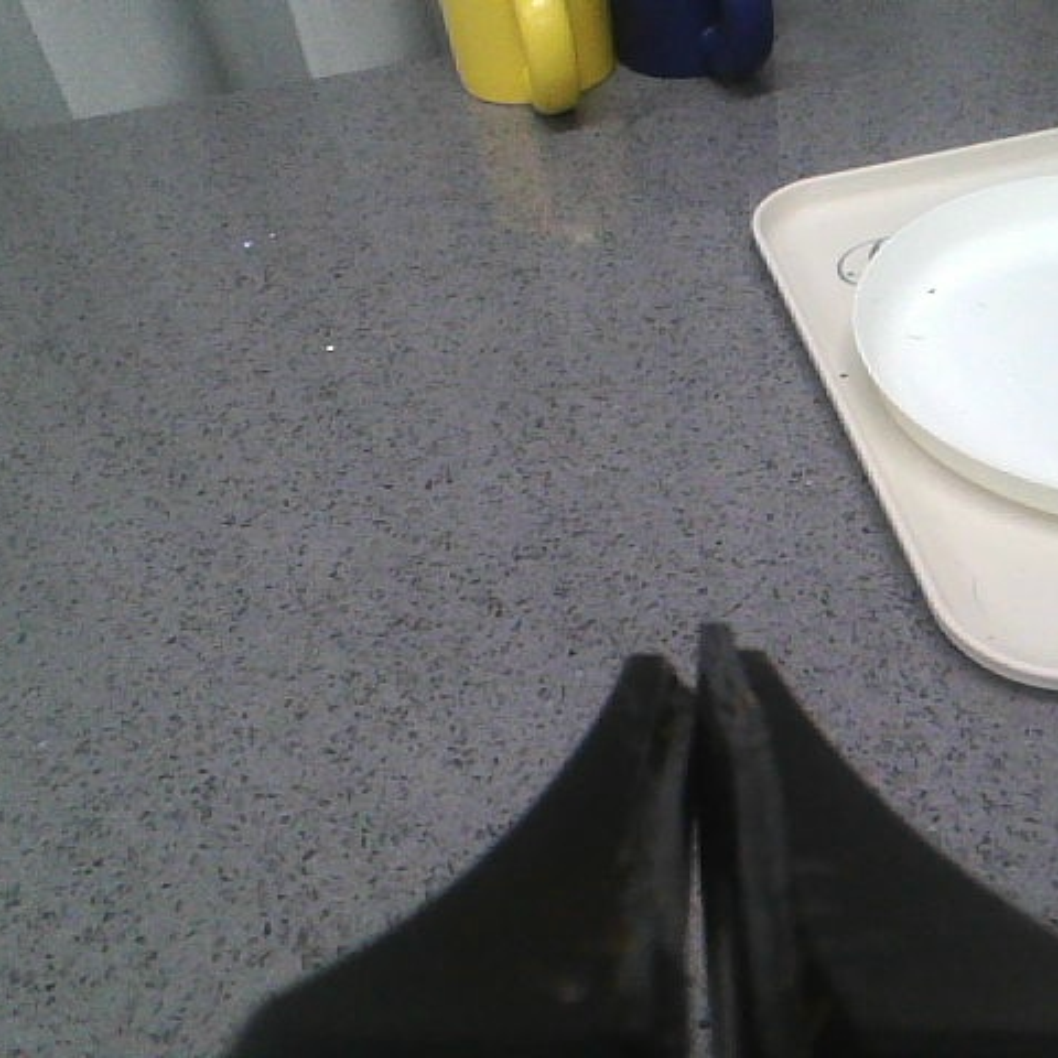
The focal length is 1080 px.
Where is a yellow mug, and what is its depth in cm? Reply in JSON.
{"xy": [536, 54], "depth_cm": 52.1}
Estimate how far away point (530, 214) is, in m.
0.487
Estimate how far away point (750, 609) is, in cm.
30.8
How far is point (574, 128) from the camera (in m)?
0.545
